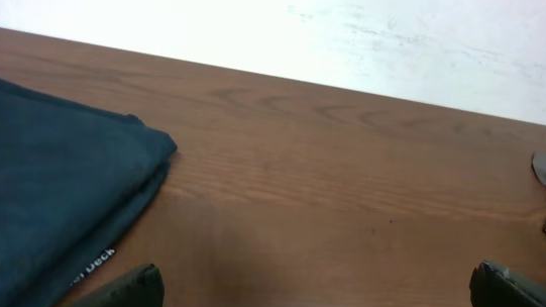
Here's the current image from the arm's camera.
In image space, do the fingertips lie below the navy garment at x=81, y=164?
yes

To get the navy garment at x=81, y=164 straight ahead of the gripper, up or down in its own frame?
down

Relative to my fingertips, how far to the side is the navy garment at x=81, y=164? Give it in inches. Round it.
left by 9 in

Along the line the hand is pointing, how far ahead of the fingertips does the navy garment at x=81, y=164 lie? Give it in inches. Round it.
~9 in

